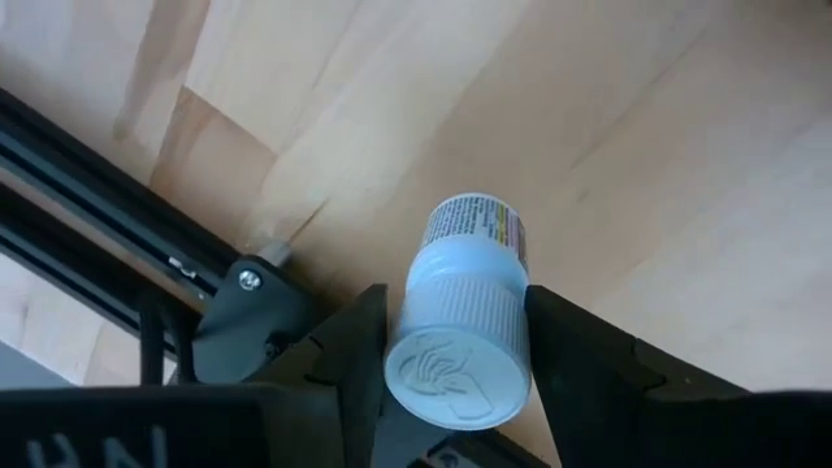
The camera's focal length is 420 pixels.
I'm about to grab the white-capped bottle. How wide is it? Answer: 2.9 cm
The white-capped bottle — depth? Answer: 9.0 cm
